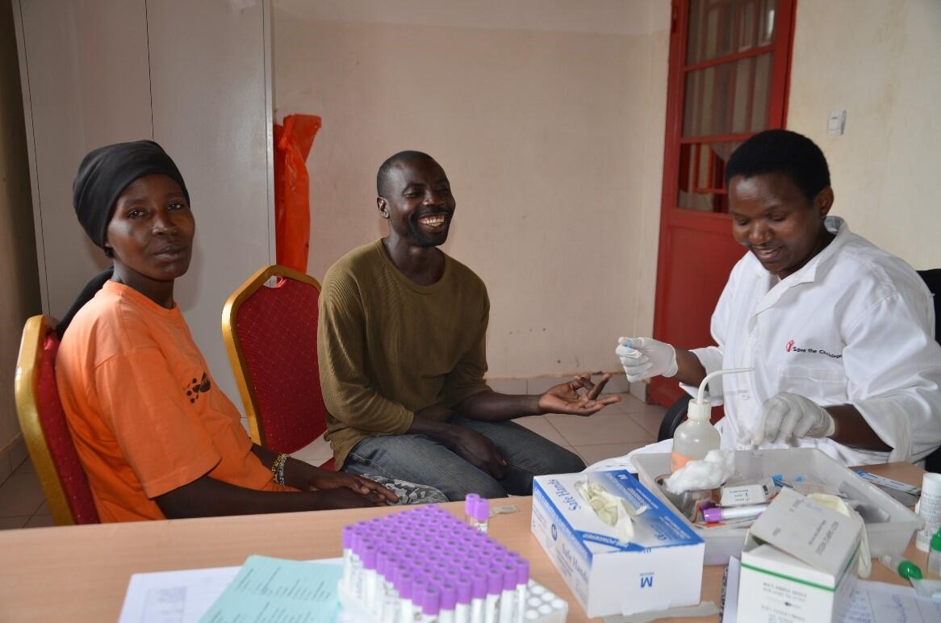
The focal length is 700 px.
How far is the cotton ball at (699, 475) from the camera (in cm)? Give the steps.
Edge pixels: (666, 490), (734, 456)
True span: about 11.3 cm
Span in pixels = sqrt((734 - 666)^2 + (490 - 456)^2) = 76 px
Distance = focal length * true span / span in pixels = 700 * 11.3 / 76 = 104.1 cm
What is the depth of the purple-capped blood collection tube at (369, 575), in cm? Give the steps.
Edge pixels: (370, 545), (369, 612)
True span: about 8.2 cm
Span in pixels = sqrt((370 - 369)^2 + (612 - 545)^2) = 67 px
Distance = focal length * true span / span in pixels = 700 * 8.2 / 67 = 85.7 cm
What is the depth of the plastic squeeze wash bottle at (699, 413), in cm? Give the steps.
Edge pixels: (721, 369), (680, 468)
True span: about 17.3 cm
Span in pixels = sqrt((721 - 680)^2 + (468 - 369)^2) = 107 px
Distance = focal length * true span / span in pixels = 700 * 17.3 / 107 = 113.2 cm
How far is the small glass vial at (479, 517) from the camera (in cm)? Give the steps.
Edge pixels: (484, 498), (478, 530)
True span: about 5.0 cm
Span in pixels = sqrt((484 - 478)^2 + (530 - 498)^2) = 33 px
Distance = focal length * true span / span in pixels = 700 * 5.0 / 33 = 106.1 cm
